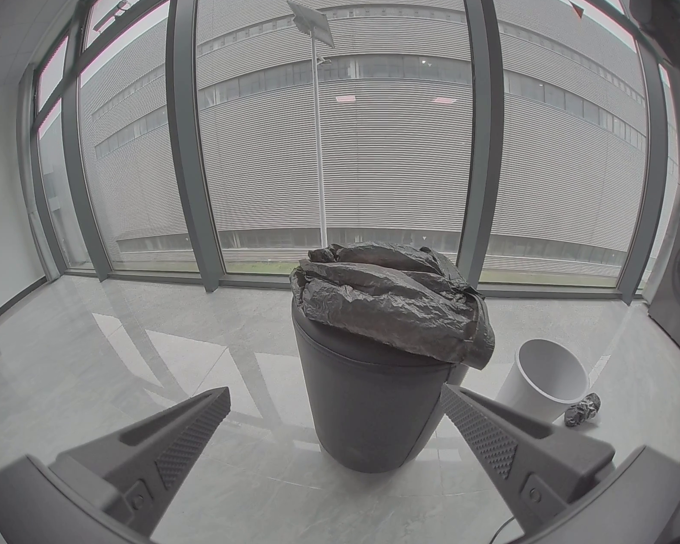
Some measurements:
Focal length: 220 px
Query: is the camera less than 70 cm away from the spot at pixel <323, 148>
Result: No
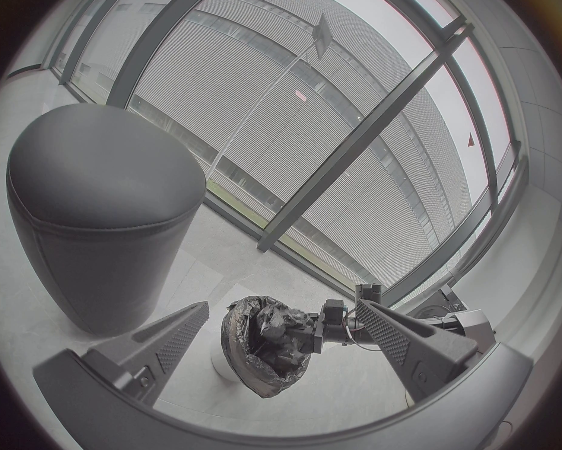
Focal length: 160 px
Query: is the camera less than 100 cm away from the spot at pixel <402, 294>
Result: No
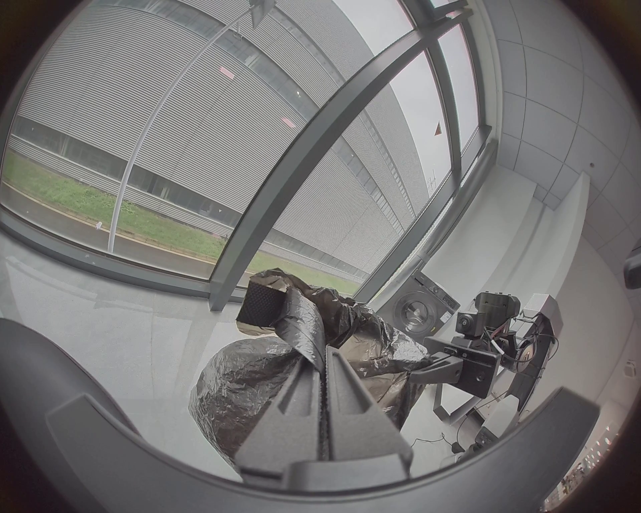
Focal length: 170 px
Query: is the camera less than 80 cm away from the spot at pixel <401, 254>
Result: No
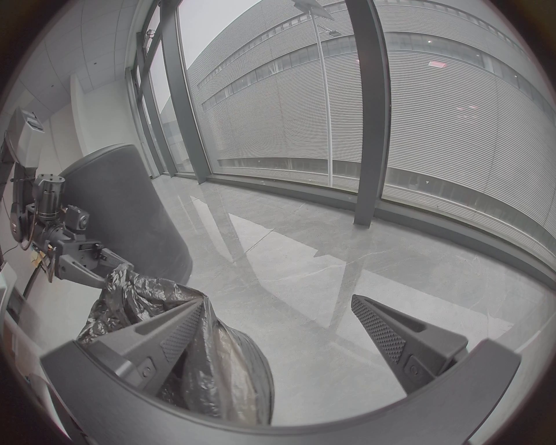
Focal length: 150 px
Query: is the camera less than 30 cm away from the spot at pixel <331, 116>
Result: No
